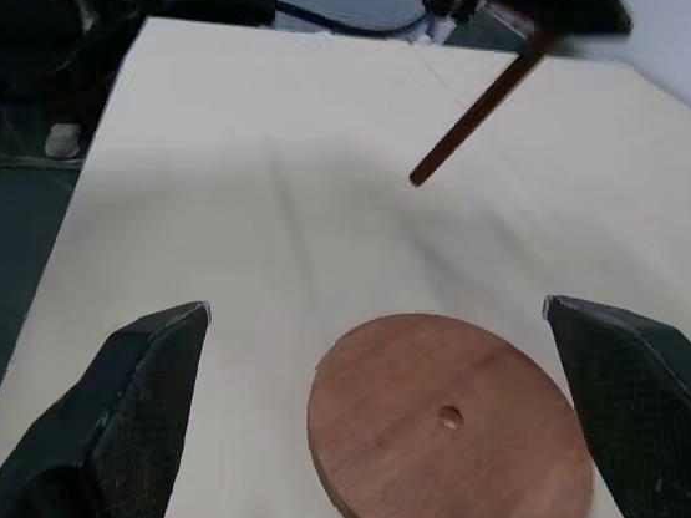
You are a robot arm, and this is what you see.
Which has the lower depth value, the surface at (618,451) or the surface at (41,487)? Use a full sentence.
Out of the surface at (618,451) and the surface at (41,487), closest to the camera is the surface at (41,487).
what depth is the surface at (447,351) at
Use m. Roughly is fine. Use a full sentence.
Relative to the camera, the surface at (447,351) sits at a depth of 0.27 meters.
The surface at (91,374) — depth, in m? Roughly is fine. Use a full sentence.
The estimated depth of the surface at (91,374) from the camera is 0.07 meters.
